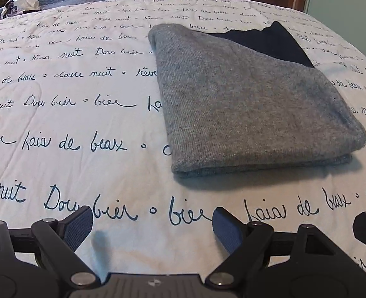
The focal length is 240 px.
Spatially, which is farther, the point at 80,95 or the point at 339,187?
the point at 80,95

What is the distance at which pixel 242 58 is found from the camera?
0.936 feet

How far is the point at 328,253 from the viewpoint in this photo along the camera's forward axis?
7.3cm

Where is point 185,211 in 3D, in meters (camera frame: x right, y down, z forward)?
(0.002, 0.047, 0.173)

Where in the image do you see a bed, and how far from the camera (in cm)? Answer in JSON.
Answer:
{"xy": [29, 132], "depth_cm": 22.4}

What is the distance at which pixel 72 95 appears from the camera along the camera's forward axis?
269 mm

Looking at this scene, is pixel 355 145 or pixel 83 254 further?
pixel 355 145

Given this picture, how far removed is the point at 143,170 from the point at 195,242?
0.251ft

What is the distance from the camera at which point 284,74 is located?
0.268 m

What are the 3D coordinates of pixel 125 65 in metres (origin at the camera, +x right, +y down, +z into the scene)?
(-0.080, -0.121, 0.319)

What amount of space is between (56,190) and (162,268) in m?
0.111

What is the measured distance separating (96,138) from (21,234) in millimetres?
154

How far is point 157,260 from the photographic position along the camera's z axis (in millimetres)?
145

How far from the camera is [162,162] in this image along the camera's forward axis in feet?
0.676

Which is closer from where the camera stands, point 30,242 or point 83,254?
point 30,242

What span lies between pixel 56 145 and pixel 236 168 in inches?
6.84

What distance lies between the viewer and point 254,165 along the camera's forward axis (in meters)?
0.196

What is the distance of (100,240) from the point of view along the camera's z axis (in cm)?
15.1
